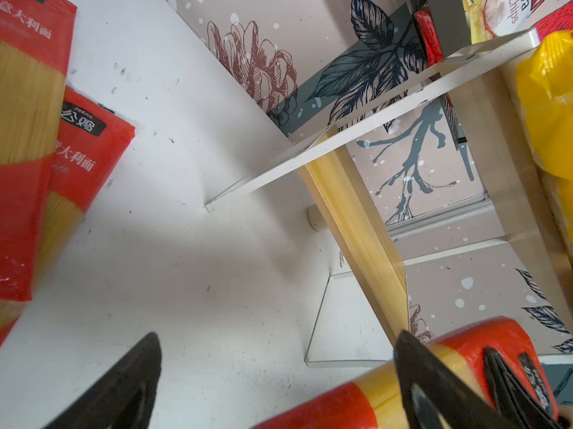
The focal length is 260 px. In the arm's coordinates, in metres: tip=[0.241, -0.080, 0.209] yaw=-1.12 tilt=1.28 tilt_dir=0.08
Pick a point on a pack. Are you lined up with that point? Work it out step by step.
Pack: pixel (466, 340)
Where the gripper would land, going straight down: (67, 375)
Error right in the picture ≈ 0.166 m
Error up in the picture ≈ 0.016 m
Picture right, in the arm's axes = (cos(yaw), sin(yaw)) = (cos(-1.12), sin(-1.12)) = (0.436, -0.900)
Picture up, in the arm's axes = (-sin(yaw), cos(yaw)) = (0.900, 0.436)
Move = error right · picture right + error up · picture up = 0.166 · (0.436, -0.900) + 0.016 · (0.900, 0.436) = (0.087, -0.142) m
Target = tip + move = (0.241, -0.080) + (0.087, -0.142) = (0.328, -0.222) m
Length of the move = √(0.087² + (-0.142)²) = 0.167 m
Lined up (within 0.02 m)? 0.167 ≥ 0.02, so no
